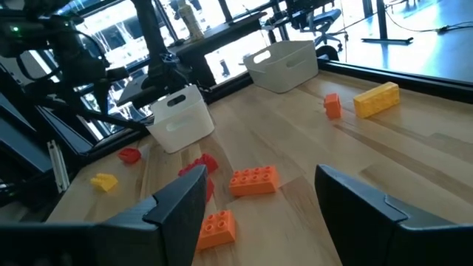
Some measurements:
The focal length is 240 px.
Which way would a fan aimed from the orange block seen at (253, 181) at the orange brick seen at (332, 106) push the air, left or right as seen by the camera? Right
Suppose this picture is shown in an ordinary, unmirrored preview. Does the orange brick seen at (332, 106) appear on the right or left side of the orange block seen at (253, 181)? Right
Suppose a half-photo thumbnail must exclude the yellow block seen at (380, 98). Which half, right or left, should it show? Left
